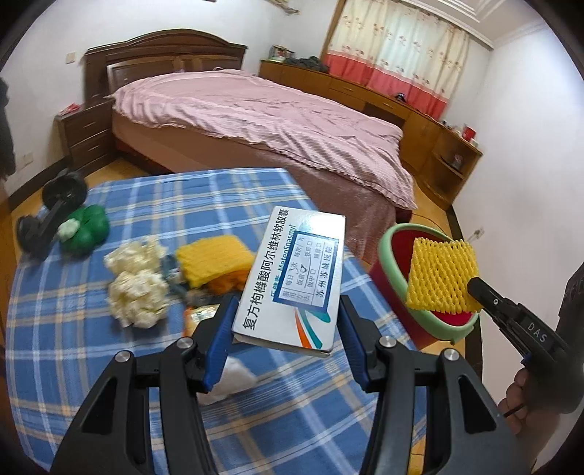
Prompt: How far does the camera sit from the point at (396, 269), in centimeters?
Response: 29.9 cm

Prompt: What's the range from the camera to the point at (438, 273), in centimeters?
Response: 18.6 cm

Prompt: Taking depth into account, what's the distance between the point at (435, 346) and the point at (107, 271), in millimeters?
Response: 1261 mm

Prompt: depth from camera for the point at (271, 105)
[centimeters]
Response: 124.1 cm

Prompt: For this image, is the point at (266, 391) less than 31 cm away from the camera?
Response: yes

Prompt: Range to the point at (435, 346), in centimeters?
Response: 85.9 cm

